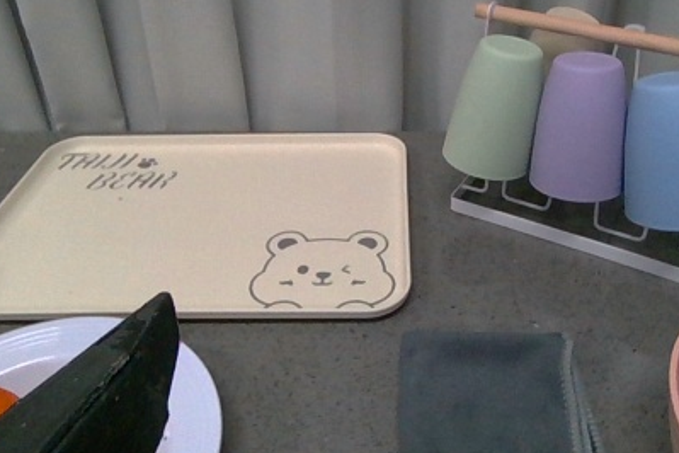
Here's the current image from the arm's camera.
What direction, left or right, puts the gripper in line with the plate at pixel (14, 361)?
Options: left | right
left
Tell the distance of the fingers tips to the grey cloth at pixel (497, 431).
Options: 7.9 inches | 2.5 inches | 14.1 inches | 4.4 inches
14.1 inches
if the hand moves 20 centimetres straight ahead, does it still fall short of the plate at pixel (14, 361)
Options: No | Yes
Yes
